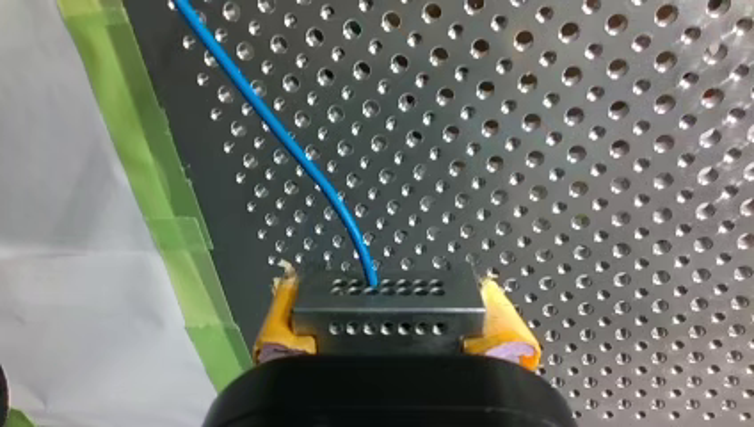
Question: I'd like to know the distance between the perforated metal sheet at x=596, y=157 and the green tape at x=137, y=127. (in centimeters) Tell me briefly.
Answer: It comes to 26.0 centimeters.

